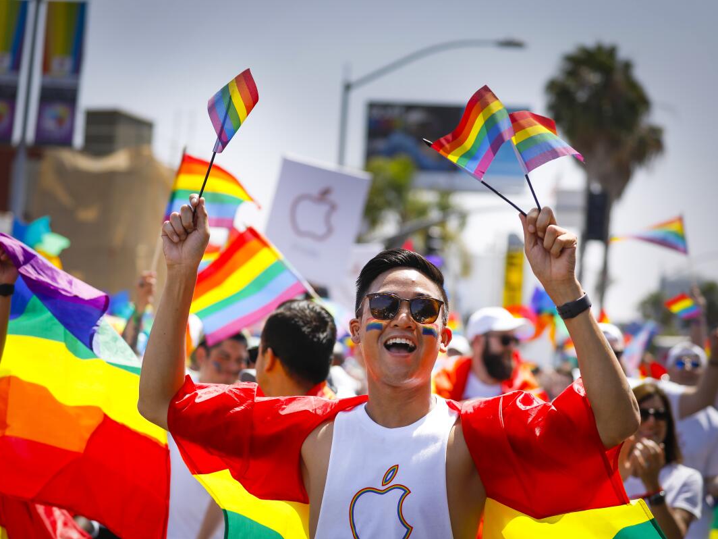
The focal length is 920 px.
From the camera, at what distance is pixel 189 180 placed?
5662mm

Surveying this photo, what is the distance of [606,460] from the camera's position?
246cm

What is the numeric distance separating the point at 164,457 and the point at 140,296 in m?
1.97

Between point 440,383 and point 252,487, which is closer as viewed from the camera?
point 252,487

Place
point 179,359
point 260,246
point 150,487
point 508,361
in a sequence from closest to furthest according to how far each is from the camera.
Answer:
point 179,359 → point 150,487 → point 260,246 → point 508,361

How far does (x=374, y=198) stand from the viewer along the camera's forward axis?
129 ft

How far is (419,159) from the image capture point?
57722 millimetres

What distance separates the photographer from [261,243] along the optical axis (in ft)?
18.2

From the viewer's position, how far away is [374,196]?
3928 centimetres

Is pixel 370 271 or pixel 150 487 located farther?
pixel 150 487

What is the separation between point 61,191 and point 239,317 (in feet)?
94.3

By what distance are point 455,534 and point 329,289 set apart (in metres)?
9.83

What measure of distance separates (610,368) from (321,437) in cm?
89

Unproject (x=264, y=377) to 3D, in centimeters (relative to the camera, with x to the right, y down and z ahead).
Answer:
(-39, 44, 378)

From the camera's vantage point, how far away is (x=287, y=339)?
377 centimetres

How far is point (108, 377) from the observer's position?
147 inches

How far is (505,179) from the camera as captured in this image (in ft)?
172

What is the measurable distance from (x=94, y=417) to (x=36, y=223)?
10.3 feet

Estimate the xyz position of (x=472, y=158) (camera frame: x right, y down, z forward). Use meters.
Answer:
(0.34, -0.34, 2.79)

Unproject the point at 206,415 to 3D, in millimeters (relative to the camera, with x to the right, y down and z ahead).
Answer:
(-443, 425, 2693)

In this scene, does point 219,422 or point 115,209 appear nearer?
point 219,422

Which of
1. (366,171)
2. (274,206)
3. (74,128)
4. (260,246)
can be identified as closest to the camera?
(260,246)

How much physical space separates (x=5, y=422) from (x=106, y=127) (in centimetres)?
3009
